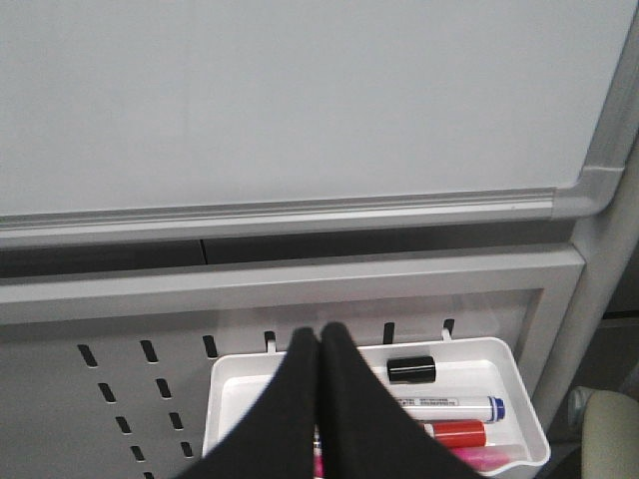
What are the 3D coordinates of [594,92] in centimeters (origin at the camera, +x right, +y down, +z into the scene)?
(12.6, -6.4, 22.9)

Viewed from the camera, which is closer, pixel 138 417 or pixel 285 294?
pixel 285 294

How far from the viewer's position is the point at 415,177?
24.9cm

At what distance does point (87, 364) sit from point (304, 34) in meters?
0.256

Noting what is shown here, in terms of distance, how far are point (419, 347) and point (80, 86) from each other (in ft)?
0.829

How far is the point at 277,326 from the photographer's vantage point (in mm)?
316

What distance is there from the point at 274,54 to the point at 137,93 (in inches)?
2.46

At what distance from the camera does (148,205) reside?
0.253 metres

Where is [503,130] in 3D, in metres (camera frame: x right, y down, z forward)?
(0.087, -0.048, 0.236)

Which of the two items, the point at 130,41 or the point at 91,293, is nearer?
the point at 130,41

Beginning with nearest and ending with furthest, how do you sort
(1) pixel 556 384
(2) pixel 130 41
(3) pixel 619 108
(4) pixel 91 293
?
(2) pixel 130 41 < (3) pixel 619 108 < (4) pixel 91 293 < (1) pixel 556 384

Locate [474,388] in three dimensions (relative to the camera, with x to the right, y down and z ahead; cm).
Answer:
(10.2, 10.8, 33.1)

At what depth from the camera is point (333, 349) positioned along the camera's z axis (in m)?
0.099

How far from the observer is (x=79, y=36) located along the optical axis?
0.199 m

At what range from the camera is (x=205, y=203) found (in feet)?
0.827

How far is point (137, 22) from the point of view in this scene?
19.6 centimetres

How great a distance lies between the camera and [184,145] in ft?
0.760

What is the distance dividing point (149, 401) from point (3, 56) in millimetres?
247

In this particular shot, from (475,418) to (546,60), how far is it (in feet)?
0.714

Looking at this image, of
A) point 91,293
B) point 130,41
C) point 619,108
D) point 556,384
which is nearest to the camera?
point 130,41

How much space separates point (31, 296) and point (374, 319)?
204 mm

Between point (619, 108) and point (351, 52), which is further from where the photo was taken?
point (619, 108)

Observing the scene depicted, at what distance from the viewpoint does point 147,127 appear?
0.225m
